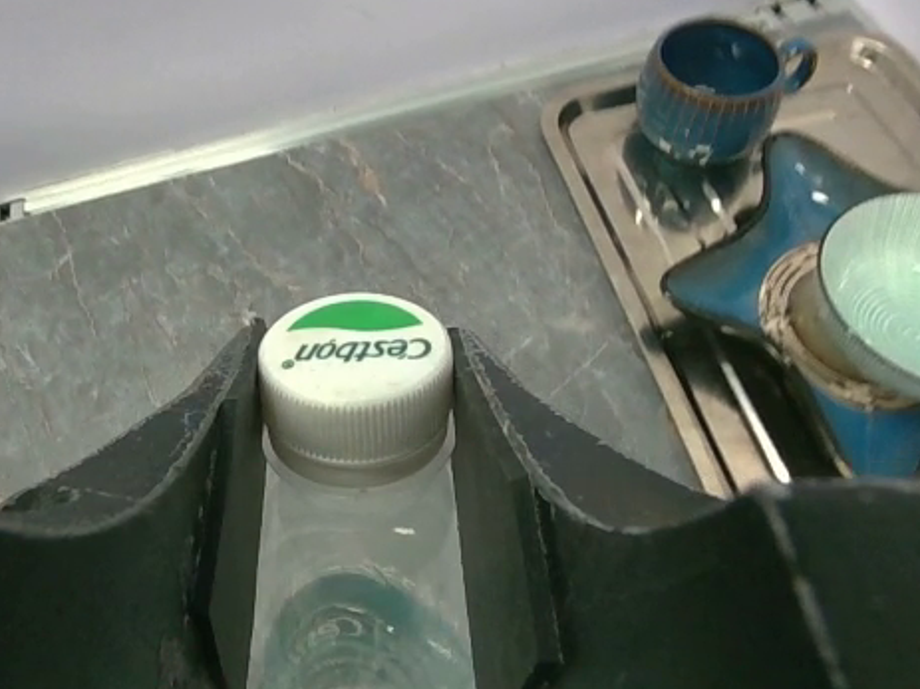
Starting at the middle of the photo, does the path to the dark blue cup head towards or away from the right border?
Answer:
towards
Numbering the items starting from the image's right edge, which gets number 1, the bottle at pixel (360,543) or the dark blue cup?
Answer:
the dark blue cup
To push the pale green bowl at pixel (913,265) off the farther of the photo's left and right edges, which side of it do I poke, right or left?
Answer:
right
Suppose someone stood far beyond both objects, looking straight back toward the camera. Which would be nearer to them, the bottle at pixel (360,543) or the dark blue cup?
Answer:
the dark blue cup
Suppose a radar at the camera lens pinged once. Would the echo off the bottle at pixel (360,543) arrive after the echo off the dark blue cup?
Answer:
no
